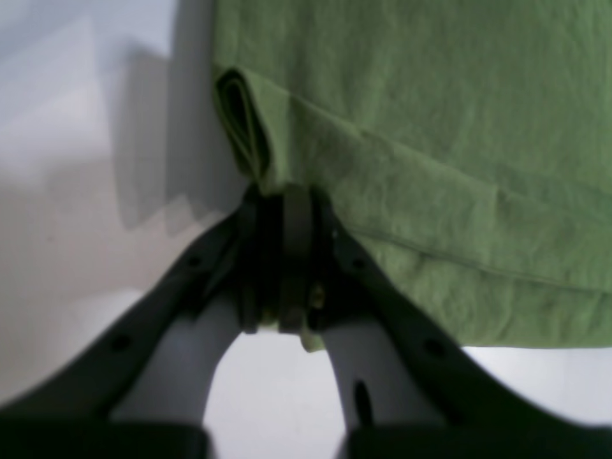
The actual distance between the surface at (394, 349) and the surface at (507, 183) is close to 0.158 m.
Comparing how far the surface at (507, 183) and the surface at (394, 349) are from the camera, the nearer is the surface at (394, 349).
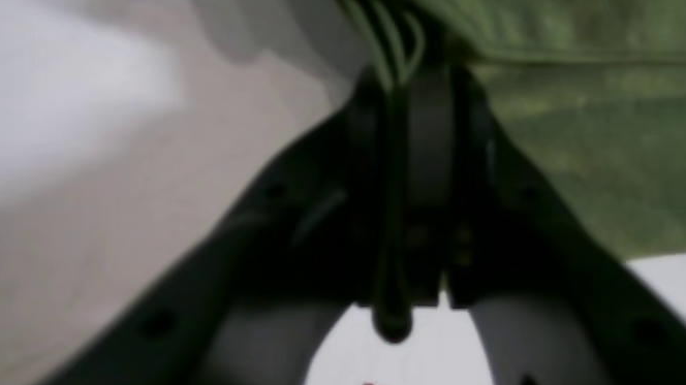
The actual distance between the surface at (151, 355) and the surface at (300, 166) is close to 0.040 m.
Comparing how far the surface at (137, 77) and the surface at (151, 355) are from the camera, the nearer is the surface at (151, 355).
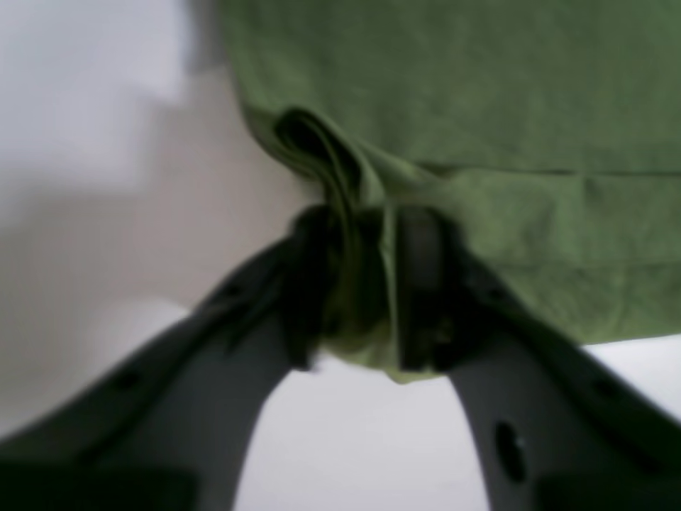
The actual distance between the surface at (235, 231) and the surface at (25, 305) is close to 0.073 m.
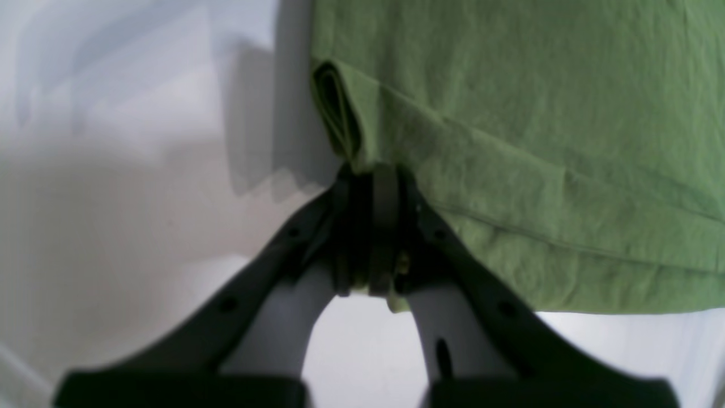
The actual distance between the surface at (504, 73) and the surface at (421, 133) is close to 0.065 m.
